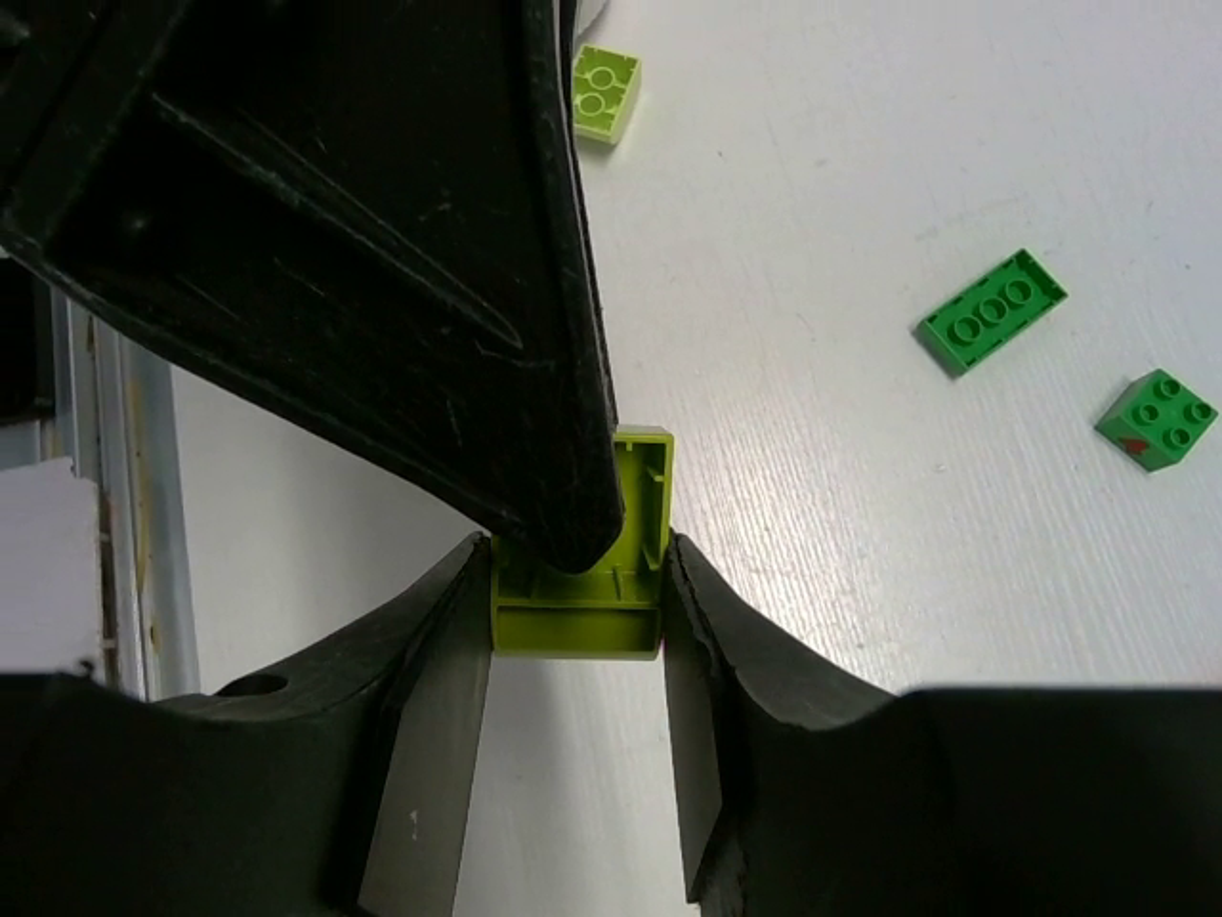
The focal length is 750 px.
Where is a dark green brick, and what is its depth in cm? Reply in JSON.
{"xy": [986, 316], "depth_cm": 35.0}
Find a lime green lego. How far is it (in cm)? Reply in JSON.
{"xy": [604, 75], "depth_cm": 37.5}
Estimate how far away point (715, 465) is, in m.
0.349
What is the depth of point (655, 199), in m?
0.382
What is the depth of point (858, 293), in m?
0.366
